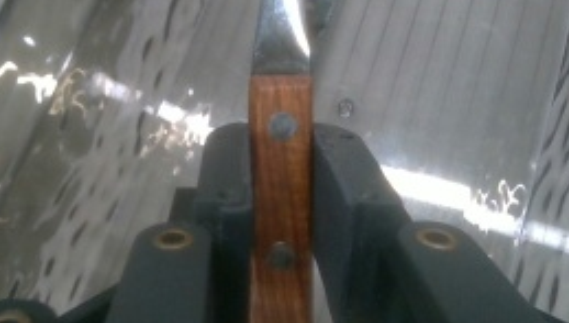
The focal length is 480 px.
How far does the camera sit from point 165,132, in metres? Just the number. 0.198
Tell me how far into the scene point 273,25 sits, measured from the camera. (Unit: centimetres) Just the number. 8.6
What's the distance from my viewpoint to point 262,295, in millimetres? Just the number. 89
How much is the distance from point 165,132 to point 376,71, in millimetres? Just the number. 92
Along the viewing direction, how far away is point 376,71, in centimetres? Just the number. 20.3
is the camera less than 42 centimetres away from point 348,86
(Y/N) Y.
